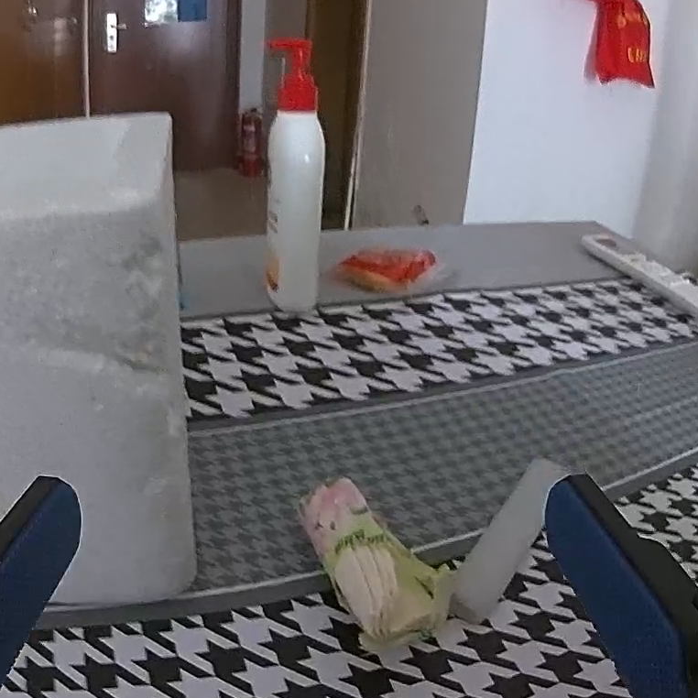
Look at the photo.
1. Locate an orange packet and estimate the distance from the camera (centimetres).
390,267, 46.0 centimeters
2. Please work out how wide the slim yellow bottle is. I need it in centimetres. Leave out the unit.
Not visible.
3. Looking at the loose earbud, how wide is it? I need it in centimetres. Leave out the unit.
Can't see any loose earbud.
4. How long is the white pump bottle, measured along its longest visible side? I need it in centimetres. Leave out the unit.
19.8
